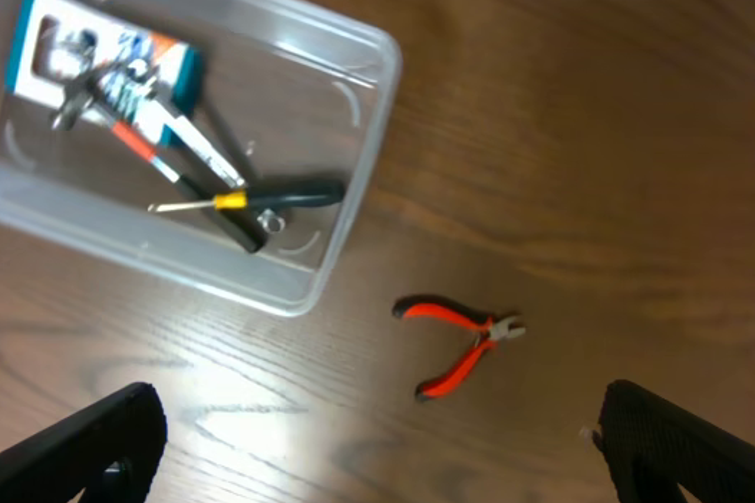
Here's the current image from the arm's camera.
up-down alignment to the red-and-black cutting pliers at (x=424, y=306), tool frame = down: 5.3 in
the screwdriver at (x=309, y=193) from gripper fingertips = 11.1 in
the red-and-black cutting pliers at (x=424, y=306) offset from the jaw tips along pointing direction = 10.3 in
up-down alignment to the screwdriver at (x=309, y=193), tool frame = down: 1.6 in
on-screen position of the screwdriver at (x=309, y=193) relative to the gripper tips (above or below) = above
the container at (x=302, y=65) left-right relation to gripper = left
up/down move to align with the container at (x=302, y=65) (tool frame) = up: 2.0 in
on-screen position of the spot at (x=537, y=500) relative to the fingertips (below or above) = below
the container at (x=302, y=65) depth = 14.7 in
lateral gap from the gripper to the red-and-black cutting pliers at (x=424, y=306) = right: 1.6 in
